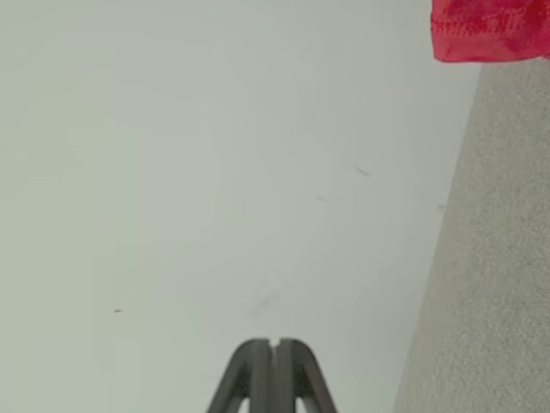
The real-world distance between point (196, 204) and point (57, 244) is approximately 0.091 m.
Measured from the camera, point (39, 53) is 0.383 m away.
Point (209, 162) sits 0.409 m from the camera.
Measured from the camera, point (57, 244) is 0.409 m away.
From the viewpoint of this photo, point (157, 88) is 0.393 m away.
